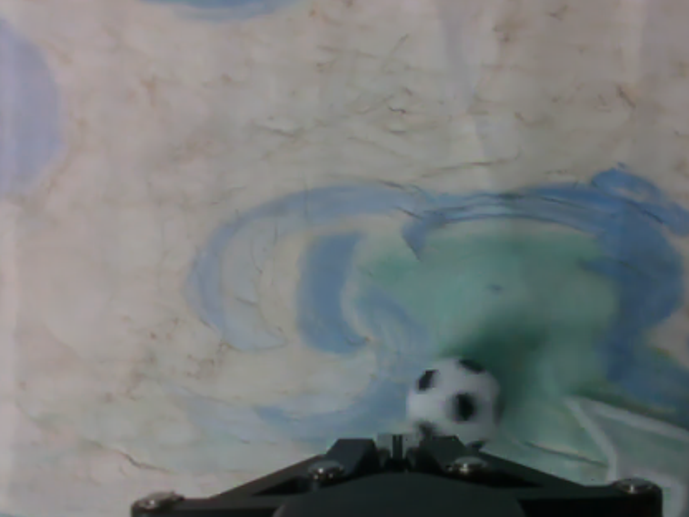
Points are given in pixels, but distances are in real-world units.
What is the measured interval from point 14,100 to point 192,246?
0.264ft

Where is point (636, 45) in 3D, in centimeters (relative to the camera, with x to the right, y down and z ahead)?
(10.9, -7.9, 27.0)

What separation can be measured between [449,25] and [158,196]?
0.407 feet

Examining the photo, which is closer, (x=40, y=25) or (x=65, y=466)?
(x=40, y=25)

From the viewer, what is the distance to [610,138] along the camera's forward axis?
0.902 ft

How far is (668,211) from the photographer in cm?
27.8

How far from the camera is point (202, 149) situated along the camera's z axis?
0.280 m

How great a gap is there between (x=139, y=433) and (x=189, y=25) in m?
0.153

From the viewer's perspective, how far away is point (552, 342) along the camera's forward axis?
28.6cm

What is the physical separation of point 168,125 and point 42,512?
6.09 inches

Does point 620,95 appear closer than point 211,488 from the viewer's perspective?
Yes

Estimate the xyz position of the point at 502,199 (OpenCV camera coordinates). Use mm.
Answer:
(60, -22, 279)

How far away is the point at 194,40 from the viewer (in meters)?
0.275

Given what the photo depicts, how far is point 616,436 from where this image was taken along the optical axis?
0.290m

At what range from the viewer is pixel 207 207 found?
283 mm

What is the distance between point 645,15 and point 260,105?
0.480 ft

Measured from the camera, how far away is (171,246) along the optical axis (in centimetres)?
28.5

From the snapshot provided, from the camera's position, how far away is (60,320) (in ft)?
0.949

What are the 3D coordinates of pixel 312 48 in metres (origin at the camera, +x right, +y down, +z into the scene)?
(-0.012, -0.076, 0.274)

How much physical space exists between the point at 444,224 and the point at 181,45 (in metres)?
0.116
